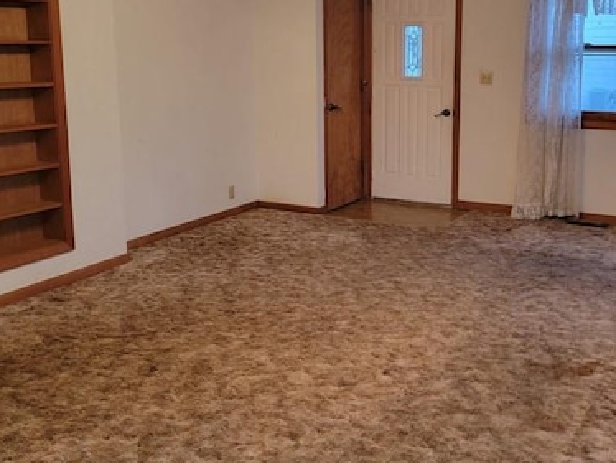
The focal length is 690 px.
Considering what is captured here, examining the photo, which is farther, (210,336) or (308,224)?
(308,224)

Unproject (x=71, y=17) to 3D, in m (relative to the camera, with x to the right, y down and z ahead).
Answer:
(-1.41, -1.29, 4.27)

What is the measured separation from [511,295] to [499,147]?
2.25 meters

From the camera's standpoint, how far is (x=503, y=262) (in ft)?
15.3

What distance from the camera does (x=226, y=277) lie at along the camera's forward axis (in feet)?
14.9

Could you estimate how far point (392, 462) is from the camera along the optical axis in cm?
255

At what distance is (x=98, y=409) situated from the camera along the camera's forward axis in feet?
9.92

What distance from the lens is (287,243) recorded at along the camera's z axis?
5.27 meters

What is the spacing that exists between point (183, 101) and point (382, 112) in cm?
198

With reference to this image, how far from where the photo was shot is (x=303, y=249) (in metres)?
5.09

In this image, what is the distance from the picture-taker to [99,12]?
4.42 meters

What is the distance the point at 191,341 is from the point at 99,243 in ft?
4.67

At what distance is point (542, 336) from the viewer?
348 cm

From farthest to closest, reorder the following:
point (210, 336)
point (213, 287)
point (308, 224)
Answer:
point (308, 224) > point (213, 287) > point (210, 336)

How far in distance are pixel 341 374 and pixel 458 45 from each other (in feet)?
12.3

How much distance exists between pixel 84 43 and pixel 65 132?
0.57 metres

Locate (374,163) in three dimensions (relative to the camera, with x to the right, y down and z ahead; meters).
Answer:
(0.65, -0.66, 6.69)

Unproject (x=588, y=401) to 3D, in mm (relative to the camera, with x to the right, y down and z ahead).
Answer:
(1174, 710, 2859)

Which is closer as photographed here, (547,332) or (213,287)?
(547,332)

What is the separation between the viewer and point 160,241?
5409 mm

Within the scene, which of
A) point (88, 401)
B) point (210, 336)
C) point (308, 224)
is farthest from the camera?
point (308, 224)

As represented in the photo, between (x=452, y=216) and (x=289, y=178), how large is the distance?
1481mm

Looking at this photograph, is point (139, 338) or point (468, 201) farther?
point (468, 201)
